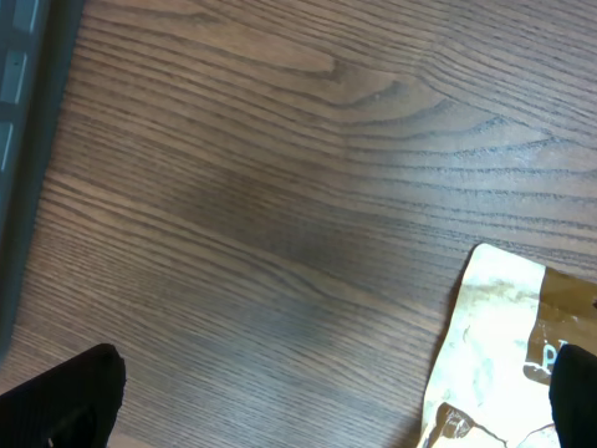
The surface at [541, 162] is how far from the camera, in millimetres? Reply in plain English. Somewhere near 224mm.
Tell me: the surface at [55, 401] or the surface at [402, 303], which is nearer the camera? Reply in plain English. Closer: the surface at [55, 401]
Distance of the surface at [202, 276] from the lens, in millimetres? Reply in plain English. That's 266mm.
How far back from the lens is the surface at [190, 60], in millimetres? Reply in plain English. Estimated at 250mm.
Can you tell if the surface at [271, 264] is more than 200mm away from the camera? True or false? True.
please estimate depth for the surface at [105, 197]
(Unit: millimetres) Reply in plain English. About 270mm.
